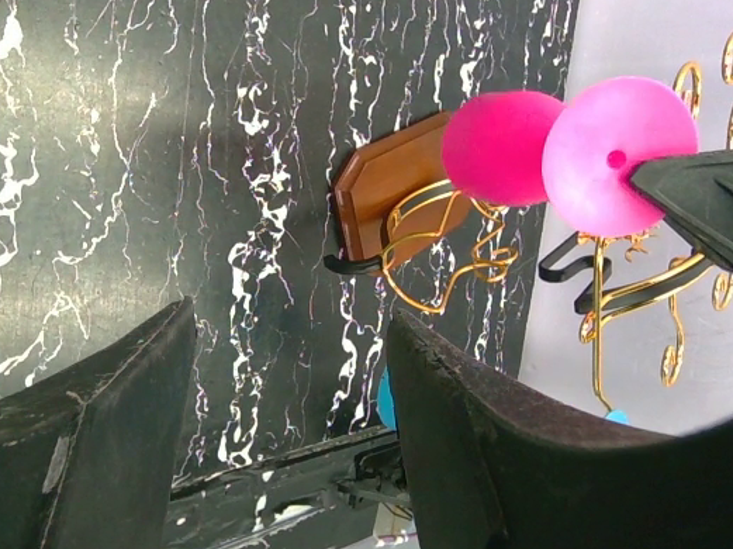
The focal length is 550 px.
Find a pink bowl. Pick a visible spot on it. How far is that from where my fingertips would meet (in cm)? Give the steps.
Where the fingertips would meet: pixel (288, 317), depth ≈ 14.9 cm
Pink bowl: pixel (494, 138), depth ≈ 33.1 cm
Ahead = object depth - fingertip depth = 33.1 - 14.9 = 18.2 cm
Right of the fingertips ≈ 12.2 cm
Down from the fingertips ≈ -8.4 cm
Distance = sqrt(ahead^2 + right^2 + down^2) = sqrt(18.2^2 + 12.2^2 + (-8.4)^2) = 23.5 cm
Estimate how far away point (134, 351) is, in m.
0.107
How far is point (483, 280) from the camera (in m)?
0.731
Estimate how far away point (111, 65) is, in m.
0.384
